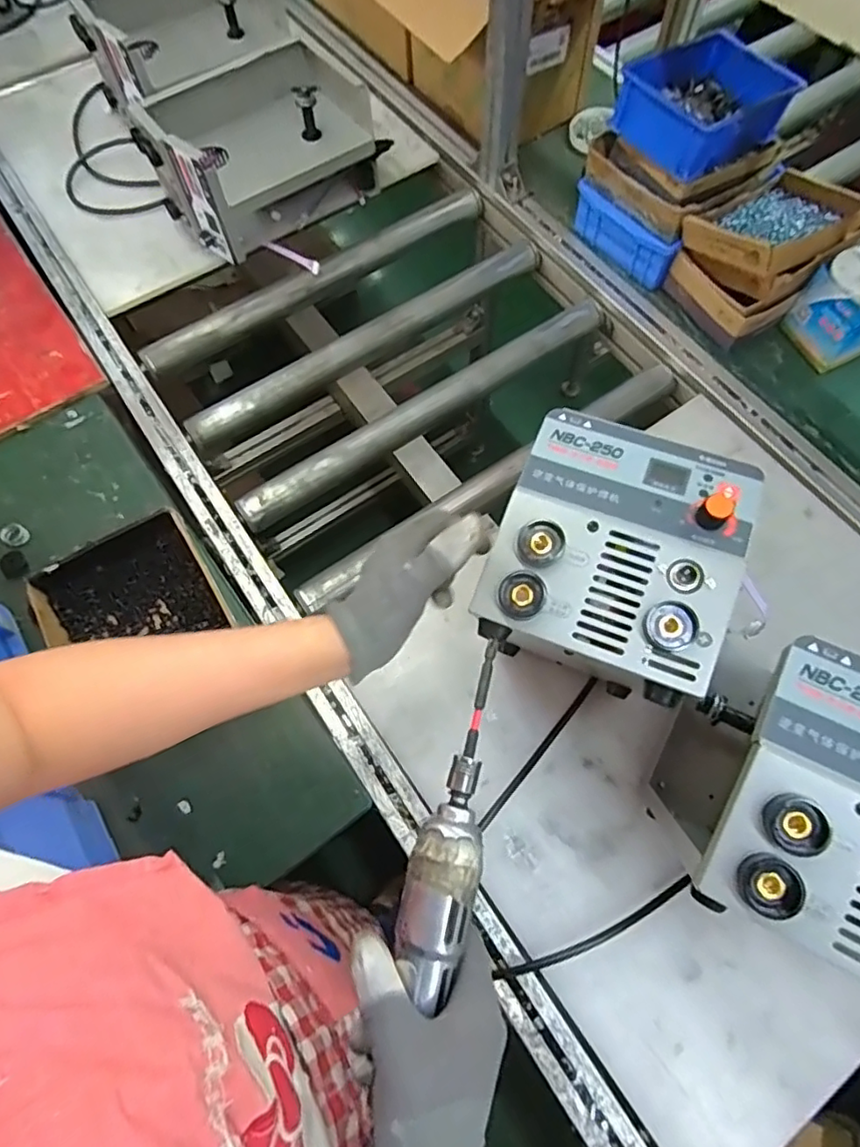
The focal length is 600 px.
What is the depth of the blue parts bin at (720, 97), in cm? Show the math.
Endpoints: (633, 60), (764, 144)
True span ≈ 19.6 cm
Span in pixels = √((764 − 633)² + (144 − 60)²) = 156 px
Distance from the camera = focal length × true span ÷ span in pixels = 600 × 19.6 ÷ 156 = 75.4 cm
